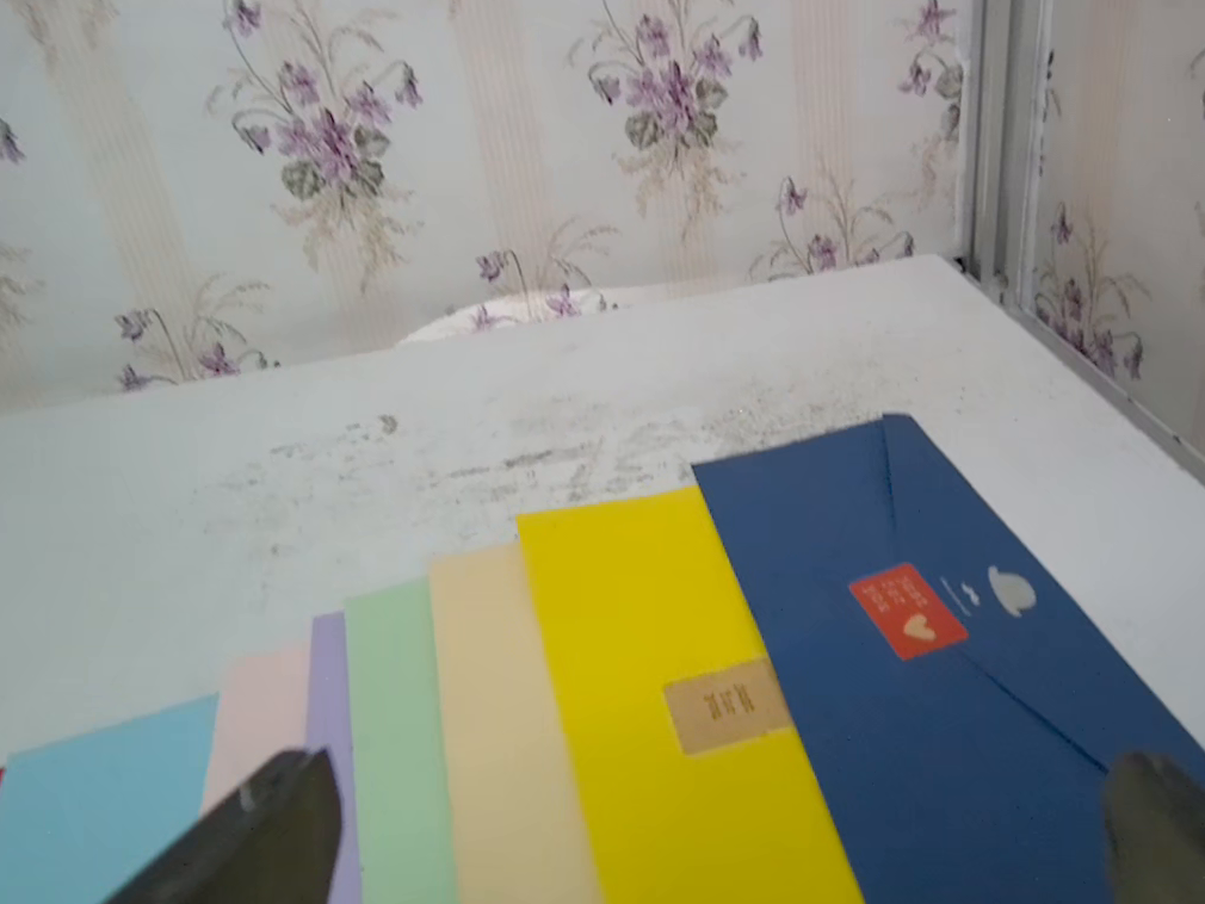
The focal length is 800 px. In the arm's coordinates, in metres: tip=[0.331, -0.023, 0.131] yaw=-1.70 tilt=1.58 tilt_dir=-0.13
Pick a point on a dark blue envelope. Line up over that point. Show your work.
Dark blue envelope: at (969, 742)
Where the gripper would land: below the picture
Offset right in the picture ≈ 0.065 m
Offset up in the picture ≈ 0.104 m
Picture right, in the arm's axes = (cos(yaw), sin(yaw)) = (cos(-1.70), sin(-1.70)) = (-0.129, -0.992)
Picture up, in the arm's axes = (-sin(yaw), cos(yaw)) = (0.992, -0.129)
Move = offset right × picture right + offset up × picture up = 0.065 × (-0.129, -0.992) + 0.104 × (0.992, -0.129) = (0.095, -0.078) m
Goal = tip + move = (0.331, -0.023) + (0.095, -0.078) = (0.426, -0.101) m
Length of the move = √(0.095² + (-0.078)²) = 0.123 m
Lined up to begin with (within 0.02 m)? 0.123 ≥ 0.02, so no
